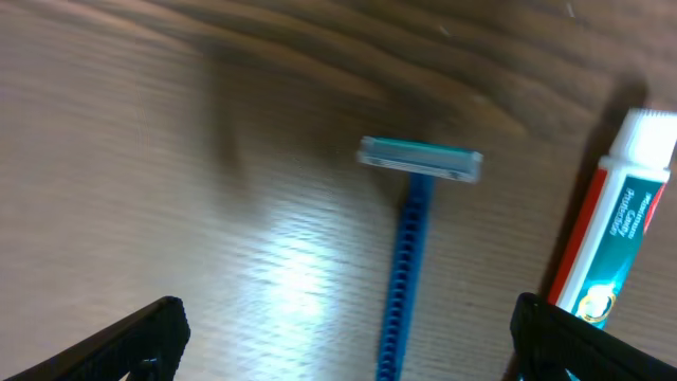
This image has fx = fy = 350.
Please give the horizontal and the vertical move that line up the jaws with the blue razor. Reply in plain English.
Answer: The move is 33 mm right and 27 mm up.
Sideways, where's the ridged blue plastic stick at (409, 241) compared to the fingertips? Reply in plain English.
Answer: It's 31 mm right.
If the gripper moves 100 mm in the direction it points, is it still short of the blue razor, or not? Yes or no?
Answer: no
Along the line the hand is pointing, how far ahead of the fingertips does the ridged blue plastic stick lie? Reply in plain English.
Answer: Roughly 56 mm.
